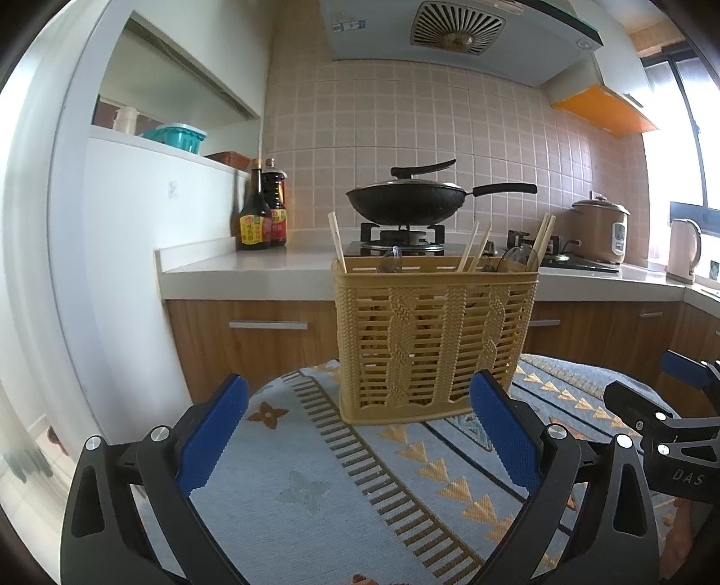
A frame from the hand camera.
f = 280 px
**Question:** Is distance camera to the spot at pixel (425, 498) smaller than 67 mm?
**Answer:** no

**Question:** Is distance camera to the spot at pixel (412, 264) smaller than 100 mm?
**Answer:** no

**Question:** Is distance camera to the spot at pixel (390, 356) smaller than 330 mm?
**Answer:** yes

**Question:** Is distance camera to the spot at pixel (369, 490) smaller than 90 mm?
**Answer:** no

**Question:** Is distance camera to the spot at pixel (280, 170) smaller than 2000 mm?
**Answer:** yes

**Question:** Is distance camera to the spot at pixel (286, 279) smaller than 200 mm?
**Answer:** no

